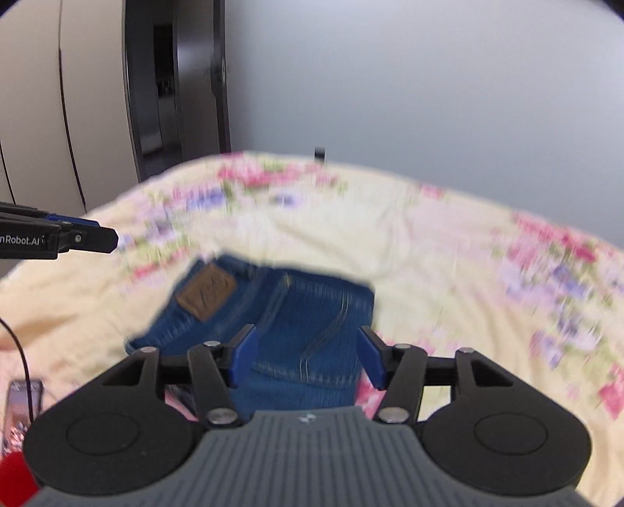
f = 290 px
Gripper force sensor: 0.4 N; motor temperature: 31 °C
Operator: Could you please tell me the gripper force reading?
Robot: 0.4 N
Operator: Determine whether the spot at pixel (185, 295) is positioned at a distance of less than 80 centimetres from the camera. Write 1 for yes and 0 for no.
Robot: 1
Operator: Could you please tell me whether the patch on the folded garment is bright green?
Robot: No, the patch is brown.
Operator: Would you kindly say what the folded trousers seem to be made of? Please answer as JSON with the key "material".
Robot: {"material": "denim"}
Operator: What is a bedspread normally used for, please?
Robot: A bedspread is normally used to cover a bed and keep it neat.
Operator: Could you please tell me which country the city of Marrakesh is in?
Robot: Marrakesh is in Morocco.
